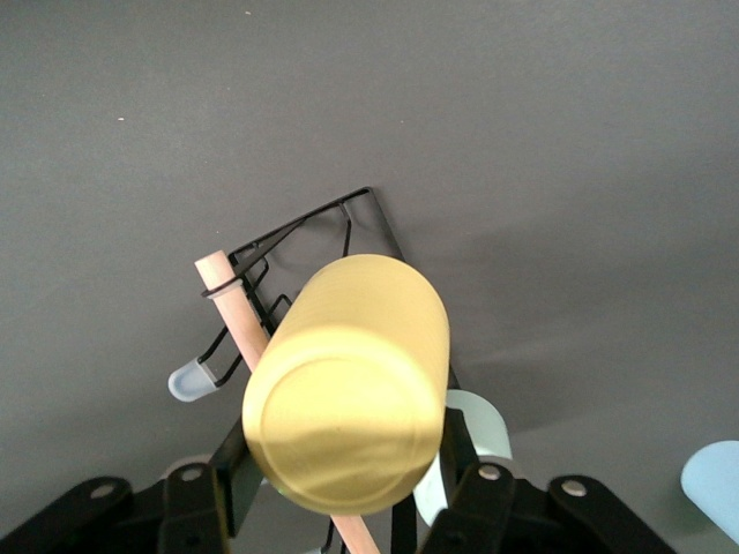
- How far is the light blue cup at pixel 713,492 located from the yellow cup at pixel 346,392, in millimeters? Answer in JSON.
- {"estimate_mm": 431}
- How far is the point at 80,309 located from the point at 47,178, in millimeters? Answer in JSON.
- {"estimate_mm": 115}
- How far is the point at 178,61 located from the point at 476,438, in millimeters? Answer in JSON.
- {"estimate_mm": 348}
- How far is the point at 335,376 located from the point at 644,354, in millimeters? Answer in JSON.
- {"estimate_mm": 367}
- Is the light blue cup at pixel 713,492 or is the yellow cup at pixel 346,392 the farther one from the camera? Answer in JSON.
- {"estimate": "light blue cup"}
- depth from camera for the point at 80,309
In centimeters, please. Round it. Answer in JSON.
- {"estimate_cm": 40}
